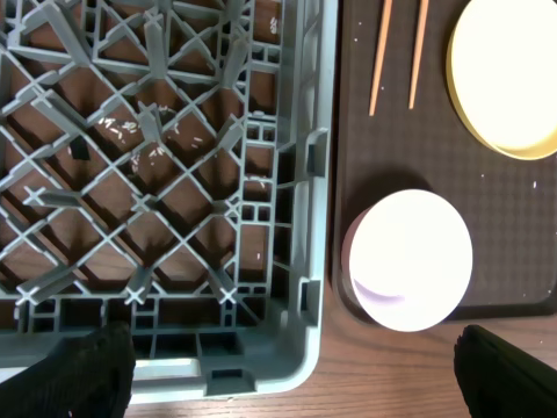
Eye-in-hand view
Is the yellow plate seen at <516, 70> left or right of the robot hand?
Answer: Right.
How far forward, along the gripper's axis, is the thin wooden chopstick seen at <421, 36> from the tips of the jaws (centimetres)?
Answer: 33.9 cm.
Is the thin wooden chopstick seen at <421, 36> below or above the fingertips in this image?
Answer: Above.
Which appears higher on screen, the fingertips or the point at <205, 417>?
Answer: The fingertips.
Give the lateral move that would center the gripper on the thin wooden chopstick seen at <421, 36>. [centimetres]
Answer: 12.4 cm right.
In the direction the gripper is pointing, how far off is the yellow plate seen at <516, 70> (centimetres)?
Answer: 36.7 cm.
